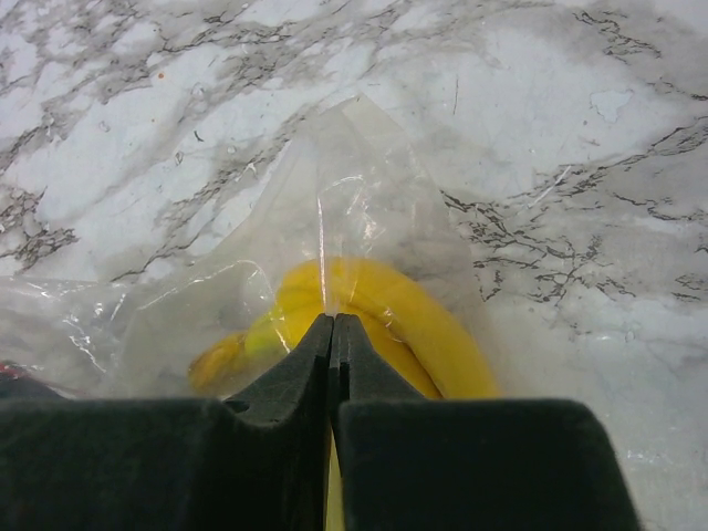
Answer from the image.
The estimated depth of point (120, 281) from the camera is 28.9 cm.
Looking through the camera, point (76, 149) is about 31.9 cm away.
Of point (522, 73) and point (135, 104), the one sitting further away is point (135, 104).
distance from point (673, 75) to point (20, 75) is roughly 45.3 cm
Relative to the camera, point (20, 75) sits at a depth of 35.5 cm.
The depth of point (467, 285) is 20.5 cm.
